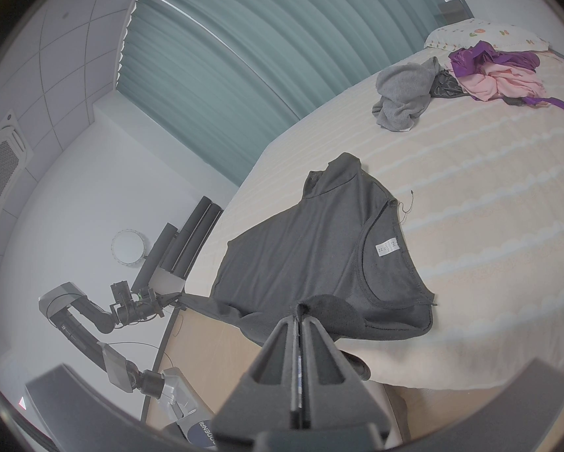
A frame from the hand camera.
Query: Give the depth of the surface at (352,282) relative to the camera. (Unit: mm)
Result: 224 mm
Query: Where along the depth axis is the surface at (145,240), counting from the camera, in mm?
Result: 1989 mm
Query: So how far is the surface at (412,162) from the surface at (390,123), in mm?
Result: 154 mm
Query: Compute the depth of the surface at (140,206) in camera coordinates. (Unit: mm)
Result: 1988 mm
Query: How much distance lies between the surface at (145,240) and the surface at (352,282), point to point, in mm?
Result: 2661 mm
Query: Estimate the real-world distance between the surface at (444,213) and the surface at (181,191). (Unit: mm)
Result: 2815 mm
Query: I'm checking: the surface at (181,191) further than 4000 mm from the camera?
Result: no
